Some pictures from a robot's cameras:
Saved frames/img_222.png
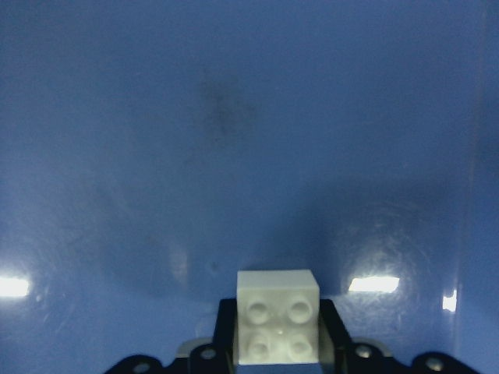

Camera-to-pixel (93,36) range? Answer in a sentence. It's about 6.4 in away.
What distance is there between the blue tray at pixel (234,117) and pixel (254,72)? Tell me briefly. Estimated: 0.9 in.
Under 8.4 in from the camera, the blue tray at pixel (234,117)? yep
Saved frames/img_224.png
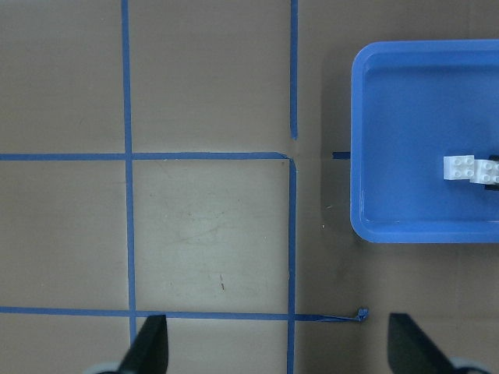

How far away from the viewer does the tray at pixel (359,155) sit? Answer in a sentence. It's about 19.1 in away.
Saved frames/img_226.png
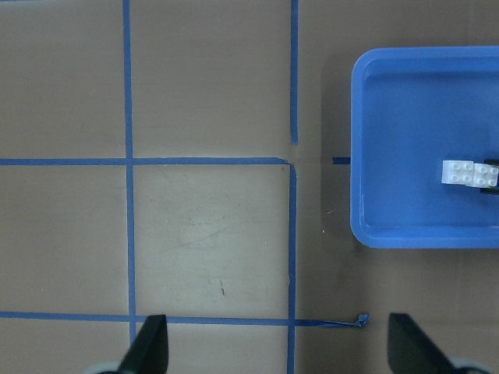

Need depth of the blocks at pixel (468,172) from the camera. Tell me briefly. Close to 19.2 in.
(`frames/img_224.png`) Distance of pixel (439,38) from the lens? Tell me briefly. Close to 19.6 in.
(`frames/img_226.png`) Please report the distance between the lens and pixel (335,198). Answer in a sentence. The camera is 20.6 in from pixel (335,198).
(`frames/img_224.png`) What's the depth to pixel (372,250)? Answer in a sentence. Pixel (372,250) sits about 20.7 in away.
